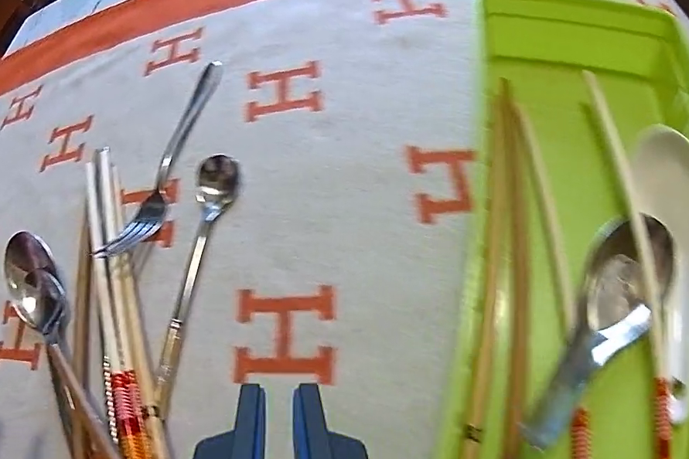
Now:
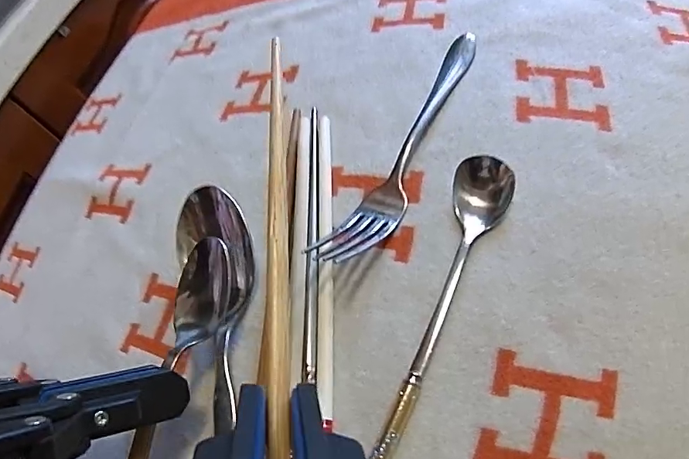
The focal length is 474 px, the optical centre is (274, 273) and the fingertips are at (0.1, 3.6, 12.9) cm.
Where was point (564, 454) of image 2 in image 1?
[302, 353]
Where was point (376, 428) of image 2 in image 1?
[156, 365]
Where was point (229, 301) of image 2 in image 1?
[50, 309]
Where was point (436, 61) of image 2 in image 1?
[190, 89]
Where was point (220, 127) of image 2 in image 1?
[40, 177]
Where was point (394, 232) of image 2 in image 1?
[160, 228]
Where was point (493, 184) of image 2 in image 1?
[222, 175]
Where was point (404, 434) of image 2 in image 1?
[179, 364]
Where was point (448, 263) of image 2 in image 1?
[194, 239]
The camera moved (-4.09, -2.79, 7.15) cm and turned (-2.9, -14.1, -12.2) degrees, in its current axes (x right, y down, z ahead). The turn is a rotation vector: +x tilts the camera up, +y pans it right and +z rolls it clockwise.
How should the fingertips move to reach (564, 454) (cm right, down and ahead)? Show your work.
Same point in image 1: (302, 353)
Lens distortion: too large to triangulate
Estimated depth ≈ 12.5 cm
Right of the camera ≈ 9.4 cm
Down from the camera ≈ 5.9 cm
Offset = (right, down, depth) - fingertips = (9.4, 5.9, 12.5) - (0.1, 3.6, 12.9) = (9.3, 2.3, -0.4) cm
Would the fingertips close on that exact spot? no
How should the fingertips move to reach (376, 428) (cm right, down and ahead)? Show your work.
Same point in image 1: (156, 365)
Lens distortion: too large to triangulate
Estimated depth ≈ 16.0 cm
Right of the camera ≈ 3.6 cm
Down from the camera ≈ 5.5 cm
Offset = (right, down, depth) - fingertips = (3.6, 5.5, 16.0) - (0.1, 3.6, 12.9) = (3.5, 1.9, 3.1) cm
Would the fingertips close on that exact spot? no
